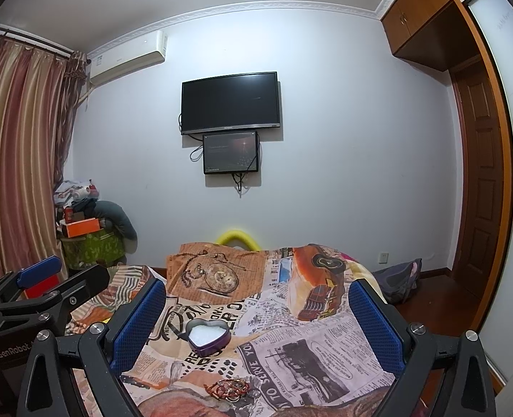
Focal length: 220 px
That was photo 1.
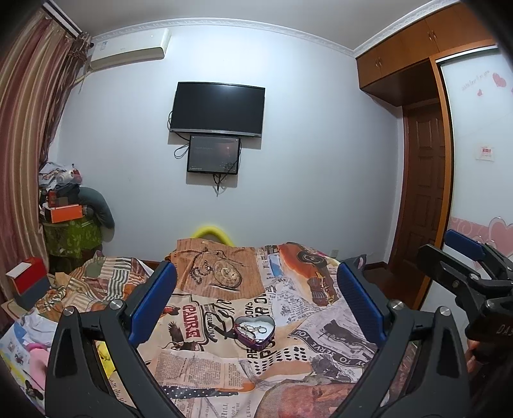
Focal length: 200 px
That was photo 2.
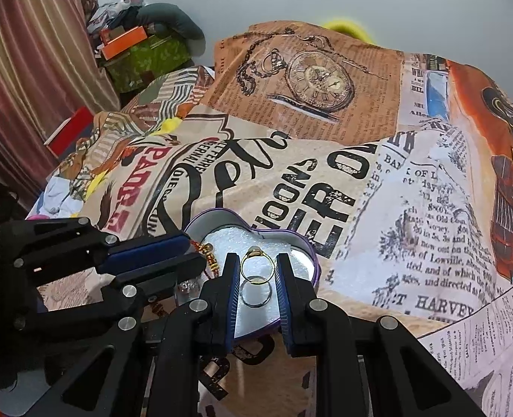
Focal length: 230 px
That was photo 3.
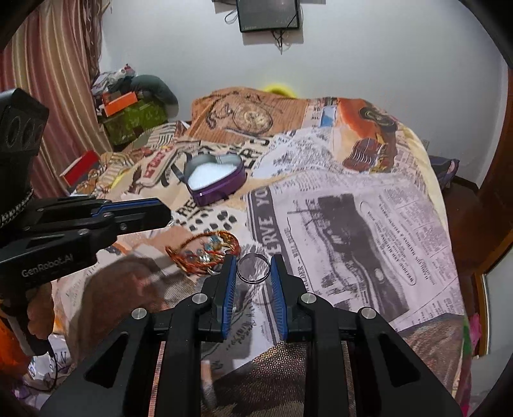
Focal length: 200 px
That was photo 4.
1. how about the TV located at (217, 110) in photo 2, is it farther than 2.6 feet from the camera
yes
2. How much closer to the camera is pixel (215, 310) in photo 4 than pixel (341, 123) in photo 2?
5.2 feet
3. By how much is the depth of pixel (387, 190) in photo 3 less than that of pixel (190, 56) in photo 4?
3.2 feet
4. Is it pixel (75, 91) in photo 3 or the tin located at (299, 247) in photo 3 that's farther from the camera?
pixel (75, 91) in photo 3
